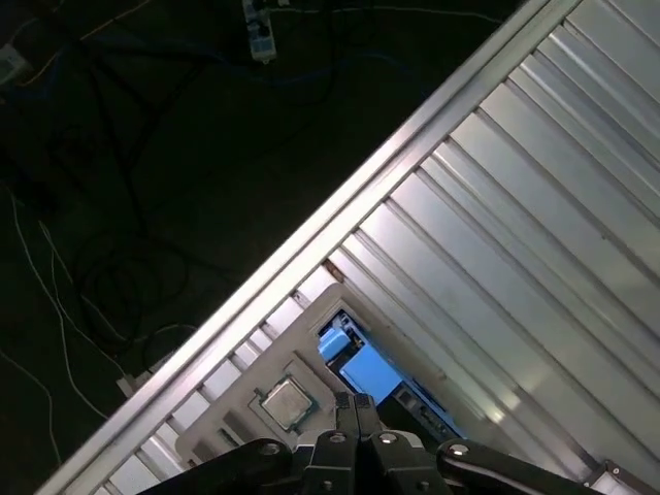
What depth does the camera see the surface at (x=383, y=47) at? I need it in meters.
Maybe 1.242 meters.
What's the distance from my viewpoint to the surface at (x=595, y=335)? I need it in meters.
0.365 meters.
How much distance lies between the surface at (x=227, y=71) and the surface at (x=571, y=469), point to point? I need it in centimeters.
Around 126.7 centimeters.
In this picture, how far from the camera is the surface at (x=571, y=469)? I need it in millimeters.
Roughly 358 millimeters from the viewpoint.
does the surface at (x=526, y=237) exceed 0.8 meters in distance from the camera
No.
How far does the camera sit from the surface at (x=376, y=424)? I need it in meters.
0.130 meters from the camera.
